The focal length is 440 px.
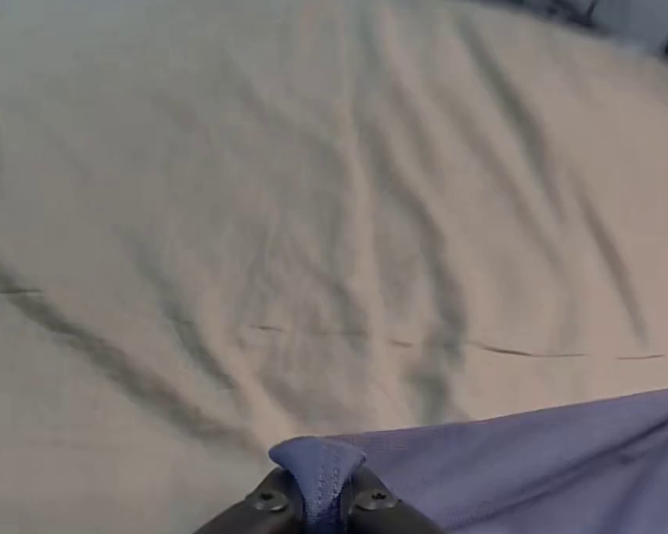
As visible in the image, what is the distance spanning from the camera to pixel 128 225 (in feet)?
0.852

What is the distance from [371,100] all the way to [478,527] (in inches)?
13.91

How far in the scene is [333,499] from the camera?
8.8 centimetres

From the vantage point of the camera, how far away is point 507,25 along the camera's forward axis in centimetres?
65.5

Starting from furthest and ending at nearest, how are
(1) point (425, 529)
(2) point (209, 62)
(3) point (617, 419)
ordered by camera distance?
(2) point (209, 62), (3) point (617, 419), (1) point (425, 529)

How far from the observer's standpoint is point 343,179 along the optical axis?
315 millimetres

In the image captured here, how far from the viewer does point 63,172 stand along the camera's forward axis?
0.283m

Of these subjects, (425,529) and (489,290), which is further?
(489,290)

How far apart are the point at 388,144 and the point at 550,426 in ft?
0.804

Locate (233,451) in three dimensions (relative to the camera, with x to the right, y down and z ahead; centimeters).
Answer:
(-4.5, 8.3, 18.7)

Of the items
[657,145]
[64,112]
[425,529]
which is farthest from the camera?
[657,145]

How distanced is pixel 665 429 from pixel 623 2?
3387 mm

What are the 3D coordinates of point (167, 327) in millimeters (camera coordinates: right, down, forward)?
(-87, 31, 221)

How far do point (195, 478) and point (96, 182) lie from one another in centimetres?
21.3

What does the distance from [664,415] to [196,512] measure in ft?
0.859

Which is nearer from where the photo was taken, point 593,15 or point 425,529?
point 425,529

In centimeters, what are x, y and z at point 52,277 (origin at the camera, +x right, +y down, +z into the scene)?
(-16.4, 0.5, 22.7)

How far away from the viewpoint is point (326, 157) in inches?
12.95

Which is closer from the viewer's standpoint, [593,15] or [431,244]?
[431,244]

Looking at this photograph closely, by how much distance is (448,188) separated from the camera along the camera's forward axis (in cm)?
32.8

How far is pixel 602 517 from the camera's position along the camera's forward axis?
0.587 ft

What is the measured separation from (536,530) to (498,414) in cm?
6.5

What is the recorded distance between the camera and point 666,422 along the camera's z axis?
212 mm
